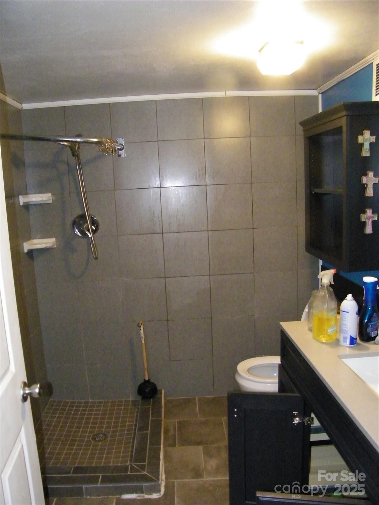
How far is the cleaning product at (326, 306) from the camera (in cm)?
158.7
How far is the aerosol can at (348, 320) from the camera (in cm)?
154.1
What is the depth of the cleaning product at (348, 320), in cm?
154.1
